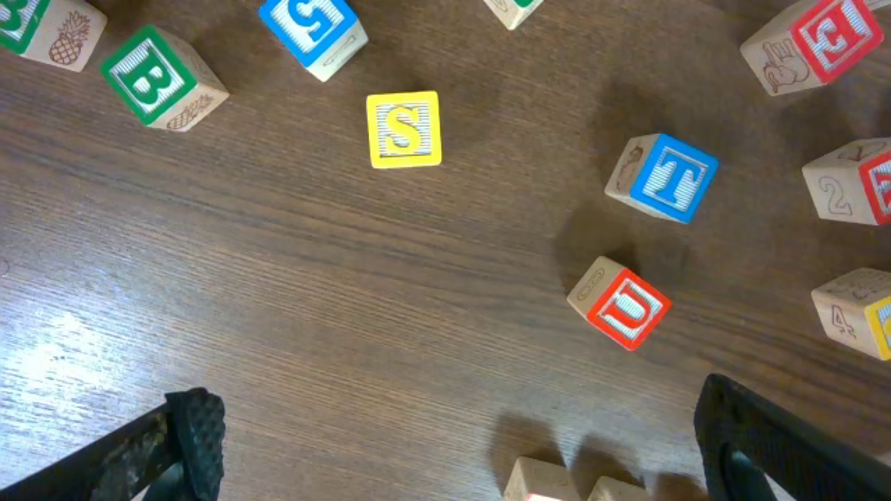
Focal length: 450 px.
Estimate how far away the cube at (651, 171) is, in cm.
19.8
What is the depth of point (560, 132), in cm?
22.2
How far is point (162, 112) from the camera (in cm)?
18.8
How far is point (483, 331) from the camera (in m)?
0.24
